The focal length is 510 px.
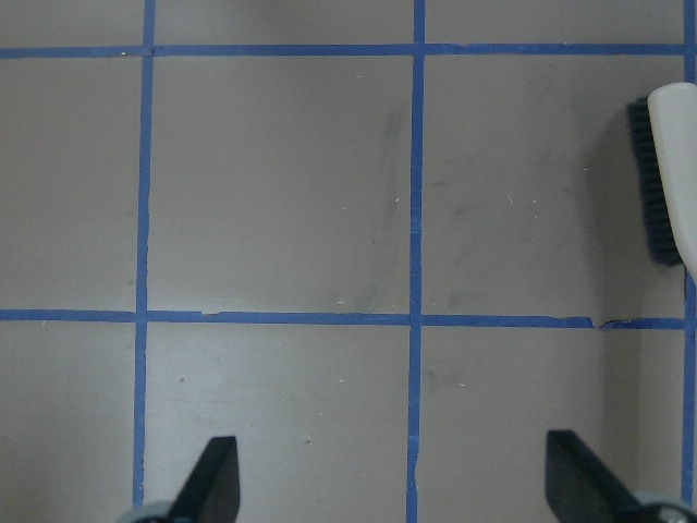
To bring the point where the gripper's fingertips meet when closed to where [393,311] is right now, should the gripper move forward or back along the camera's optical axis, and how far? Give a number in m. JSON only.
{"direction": "forward", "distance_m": 0.283}

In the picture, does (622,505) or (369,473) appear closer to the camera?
(622,505)

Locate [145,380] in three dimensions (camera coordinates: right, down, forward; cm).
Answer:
(-18.3, 10.5, 45.1)

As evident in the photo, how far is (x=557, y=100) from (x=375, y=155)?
0.538ft

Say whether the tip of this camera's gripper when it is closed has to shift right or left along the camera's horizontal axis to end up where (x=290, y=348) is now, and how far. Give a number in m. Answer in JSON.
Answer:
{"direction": "left", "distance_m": 0.065}

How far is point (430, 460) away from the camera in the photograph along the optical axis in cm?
44.3

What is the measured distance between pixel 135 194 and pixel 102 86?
0.10 meters

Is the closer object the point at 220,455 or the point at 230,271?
the point at 220,455

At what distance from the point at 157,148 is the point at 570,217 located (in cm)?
36.7

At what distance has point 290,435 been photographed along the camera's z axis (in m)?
0.45

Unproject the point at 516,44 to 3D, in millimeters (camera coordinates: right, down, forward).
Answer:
(145, -190, 438)

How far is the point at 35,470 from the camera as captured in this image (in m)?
0.46

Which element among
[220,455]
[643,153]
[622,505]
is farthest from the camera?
[643,153]

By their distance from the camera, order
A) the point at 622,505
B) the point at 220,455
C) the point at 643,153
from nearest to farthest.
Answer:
1. the point at 622,505
2. the point at 220,455
3. the point at 643,153

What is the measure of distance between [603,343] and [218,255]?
346 mm

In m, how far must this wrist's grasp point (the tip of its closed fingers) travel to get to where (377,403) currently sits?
0.29

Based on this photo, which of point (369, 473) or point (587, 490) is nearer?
point (587, 490)

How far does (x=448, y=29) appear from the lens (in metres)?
0.44

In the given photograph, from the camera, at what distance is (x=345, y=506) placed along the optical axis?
1.462 ft

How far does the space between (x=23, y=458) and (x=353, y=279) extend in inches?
13.40

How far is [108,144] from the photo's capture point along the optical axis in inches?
17.72

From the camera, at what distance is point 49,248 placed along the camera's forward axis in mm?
453

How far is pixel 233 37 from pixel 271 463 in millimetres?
378

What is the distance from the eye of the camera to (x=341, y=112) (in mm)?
443

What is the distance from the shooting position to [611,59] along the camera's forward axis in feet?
1.43

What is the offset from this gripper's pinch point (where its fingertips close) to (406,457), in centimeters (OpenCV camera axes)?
(3.8, 11.2, 28.3)

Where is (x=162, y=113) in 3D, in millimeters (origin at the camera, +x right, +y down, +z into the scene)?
(-166, -133, 448)
